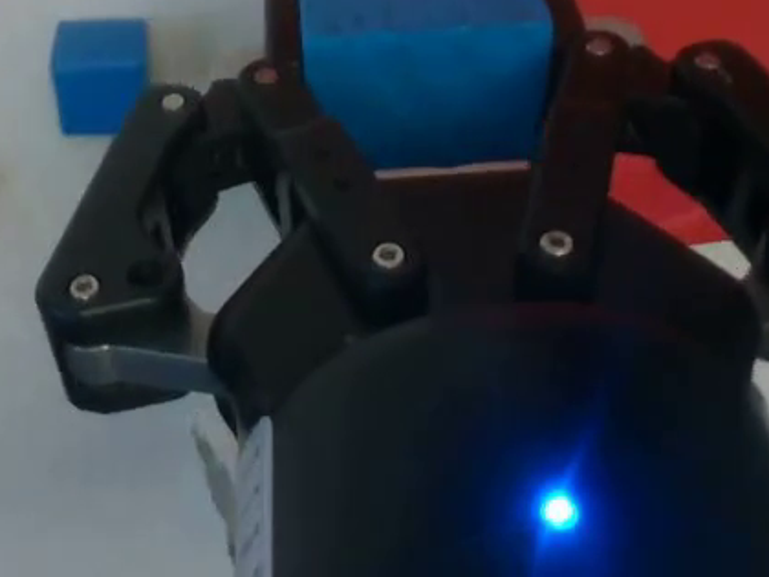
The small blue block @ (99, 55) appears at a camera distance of 36 cm.
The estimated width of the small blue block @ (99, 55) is 3 cm.
